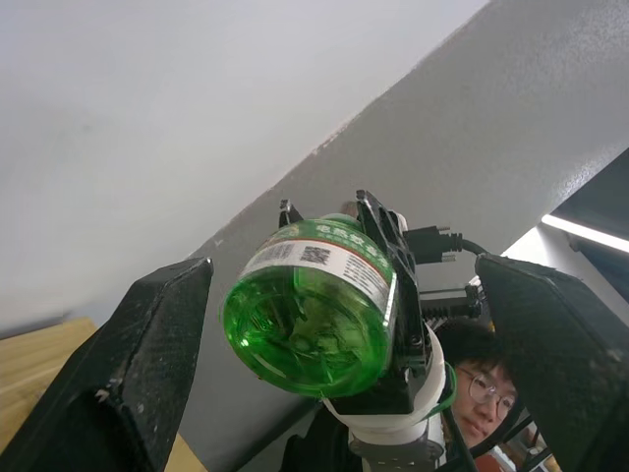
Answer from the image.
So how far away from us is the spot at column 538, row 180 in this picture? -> Estimated at 33 inches.
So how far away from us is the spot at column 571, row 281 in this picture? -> Estimated at 3 inches.
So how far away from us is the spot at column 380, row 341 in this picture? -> Estimated at 4 inches.
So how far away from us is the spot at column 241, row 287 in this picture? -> Estimated at 4 inches.
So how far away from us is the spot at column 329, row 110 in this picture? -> Estimated at 26 inches.
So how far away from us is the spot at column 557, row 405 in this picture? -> Estimated at 3 inches.
